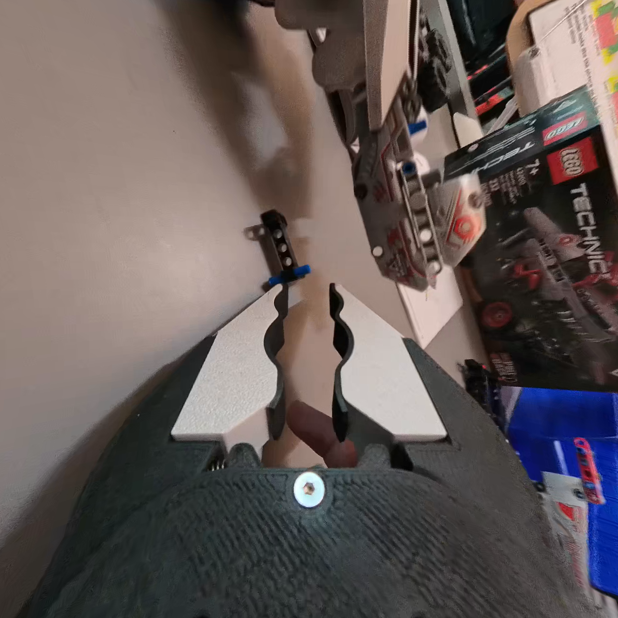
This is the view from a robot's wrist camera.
Please compute the straight-line distance between the surface at (100, 183) and the surface at (444, 551). Reply in plain English. Approximately 0.155 m.
The surface at (444, 551) and the surface at (473, 180): how much farther off is the second one? Reply in plain English. Just about 0.077 m.
I want to know how far the surface at (184, 88) is from the camera. Reply in plain English. I'd say 0.136 m.
Which one is more distant from the lens: the surface at (358, 611) or the surface at (490, 117)? Reply in plain English. It would be the surface at (490, 117).
Depth of the surface at (100, 183) from the viewer? Reply in plain English. Roughly 0.107 m from the viewpoint.
distance from camera to the surface at (43, 65)? Reply in plain English. The surface at (43, 65) sits about 0.100 m away.
